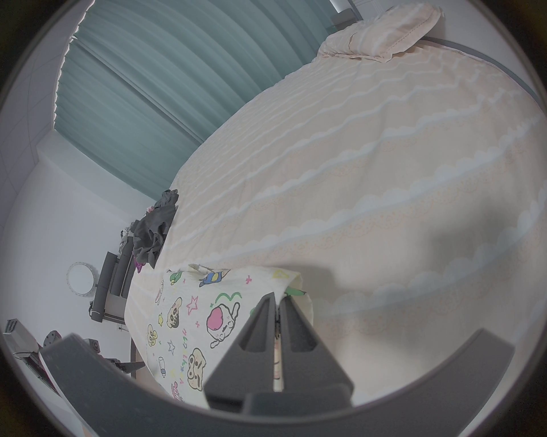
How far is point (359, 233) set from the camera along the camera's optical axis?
0.12m

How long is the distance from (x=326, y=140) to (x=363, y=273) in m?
0.18

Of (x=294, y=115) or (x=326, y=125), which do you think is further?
(x=294, y=115)

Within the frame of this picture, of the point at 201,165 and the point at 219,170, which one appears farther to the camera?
the point at 201,165

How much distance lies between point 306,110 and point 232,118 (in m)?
0.83

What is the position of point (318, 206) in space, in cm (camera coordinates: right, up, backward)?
(4.9, 1.4, -15.5)

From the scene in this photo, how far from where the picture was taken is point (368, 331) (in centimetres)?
7.6

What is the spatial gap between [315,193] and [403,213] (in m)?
0.09

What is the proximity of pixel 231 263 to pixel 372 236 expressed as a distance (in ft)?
0.56

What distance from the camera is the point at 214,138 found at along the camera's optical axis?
85.8 centimetres

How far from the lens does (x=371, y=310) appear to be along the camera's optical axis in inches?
3.26

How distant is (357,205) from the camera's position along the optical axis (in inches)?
5.02

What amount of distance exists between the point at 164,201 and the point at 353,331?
900 mm

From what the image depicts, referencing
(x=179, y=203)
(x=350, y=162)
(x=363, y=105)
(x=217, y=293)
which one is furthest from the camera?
(x=179, y=203)

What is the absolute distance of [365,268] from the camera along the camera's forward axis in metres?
0.10

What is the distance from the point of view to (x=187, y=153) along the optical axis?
4.950 ft

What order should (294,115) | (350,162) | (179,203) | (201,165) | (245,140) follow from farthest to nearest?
(201,165), (179,203), (245,140), (294,115), (350,162)

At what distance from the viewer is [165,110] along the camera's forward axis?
104.2 cm

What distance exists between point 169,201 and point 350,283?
0.80m

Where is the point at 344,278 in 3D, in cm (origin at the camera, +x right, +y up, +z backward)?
(5.8, -4.8, -10.7)

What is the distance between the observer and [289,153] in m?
0.23

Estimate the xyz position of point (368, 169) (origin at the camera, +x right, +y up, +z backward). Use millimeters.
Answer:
(101, 52, -134)

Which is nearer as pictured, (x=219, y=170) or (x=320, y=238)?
(x=320, y=238)
